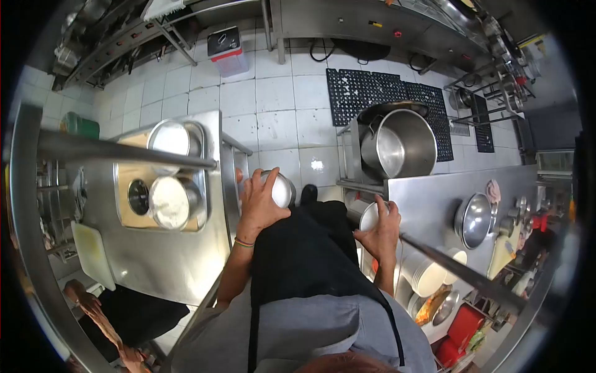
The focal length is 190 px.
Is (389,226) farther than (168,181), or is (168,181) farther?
(168,181)

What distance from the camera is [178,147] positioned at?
0.431 meters

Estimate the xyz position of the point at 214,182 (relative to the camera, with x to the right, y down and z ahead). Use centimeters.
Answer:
(-24.9, 0.9, 55.3)

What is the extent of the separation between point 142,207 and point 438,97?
2310 mm

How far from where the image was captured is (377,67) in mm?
1322

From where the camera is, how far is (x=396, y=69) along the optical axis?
4.371ft

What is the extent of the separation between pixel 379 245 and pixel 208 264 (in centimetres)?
53.5

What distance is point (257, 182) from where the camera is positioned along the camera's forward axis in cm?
45.7

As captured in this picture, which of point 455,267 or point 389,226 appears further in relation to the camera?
point 389,226

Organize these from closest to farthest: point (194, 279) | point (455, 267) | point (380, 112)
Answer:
point (455, 267) < point (194, 279) < point (380, 112)

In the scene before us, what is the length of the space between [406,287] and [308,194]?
36.12 inches

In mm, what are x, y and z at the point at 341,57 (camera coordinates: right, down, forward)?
(375, -998, 1308)

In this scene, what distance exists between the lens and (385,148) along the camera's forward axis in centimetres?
103.1

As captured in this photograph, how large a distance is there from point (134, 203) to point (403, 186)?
915mm

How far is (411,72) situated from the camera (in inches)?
52.35

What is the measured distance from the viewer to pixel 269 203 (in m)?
0.438

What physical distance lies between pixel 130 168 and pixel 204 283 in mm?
477

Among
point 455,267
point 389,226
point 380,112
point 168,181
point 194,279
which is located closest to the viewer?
point 455,267

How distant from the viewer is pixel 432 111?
4.464ft

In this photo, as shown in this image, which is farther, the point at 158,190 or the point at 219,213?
the point at 219,213

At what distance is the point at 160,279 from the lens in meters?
0.529

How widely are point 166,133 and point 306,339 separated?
1.820 feet

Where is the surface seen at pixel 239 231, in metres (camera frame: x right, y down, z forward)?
(-0.122, 0.114, 0.397)
